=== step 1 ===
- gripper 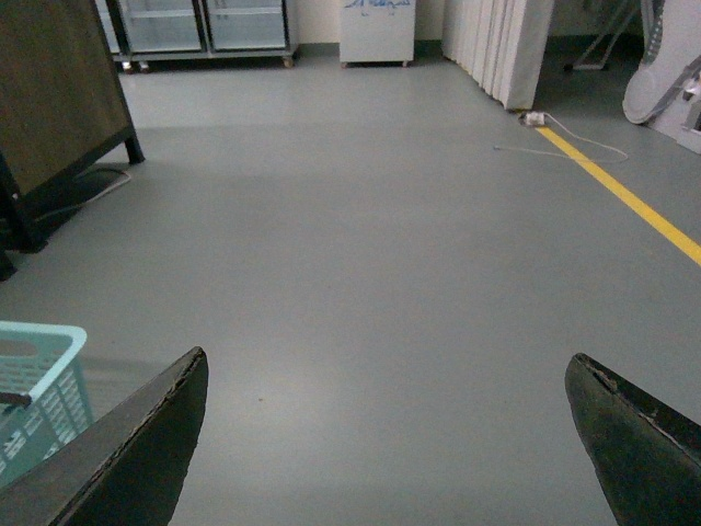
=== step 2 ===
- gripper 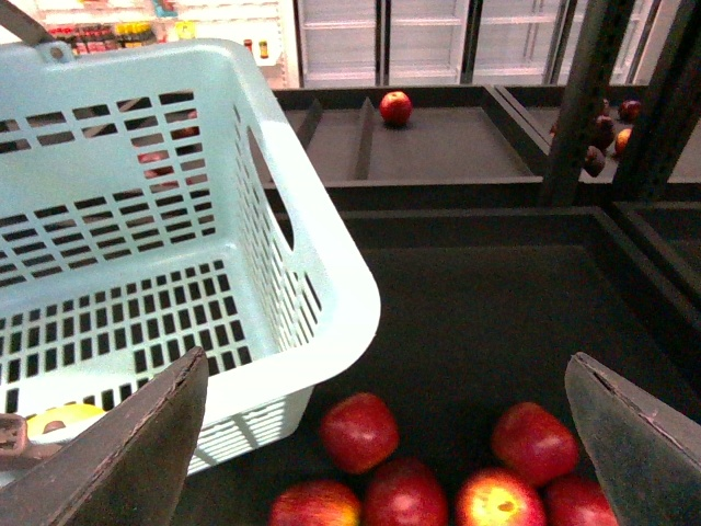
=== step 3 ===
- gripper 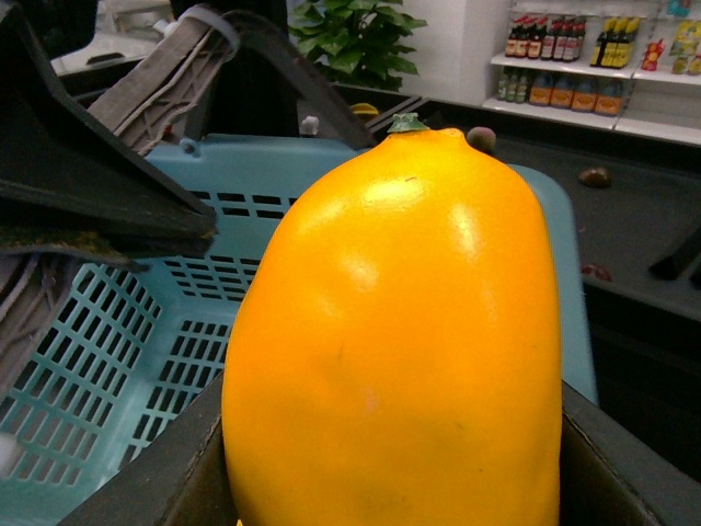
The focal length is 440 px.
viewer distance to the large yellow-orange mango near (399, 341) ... 6.2 cm
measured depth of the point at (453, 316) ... 6.2 cm
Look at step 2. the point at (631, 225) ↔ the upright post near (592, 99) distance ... 22.3 cm
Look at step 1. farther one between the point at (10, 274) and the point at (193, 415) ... The point at (10, 274)
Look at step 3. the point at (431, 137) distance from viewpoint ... 7.8 cm
